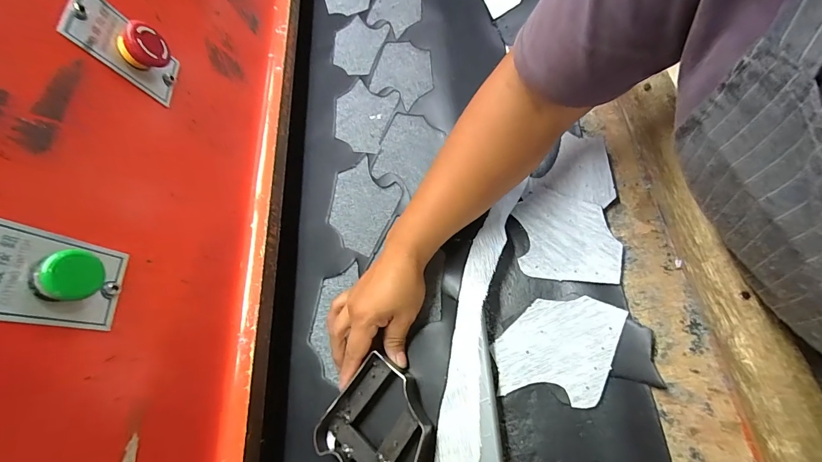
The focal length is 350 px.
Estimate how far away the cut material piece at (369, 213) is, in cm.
47.2
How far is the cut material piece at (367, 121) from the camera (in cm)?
53.0
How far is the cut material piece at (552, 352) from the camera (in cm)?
35.9
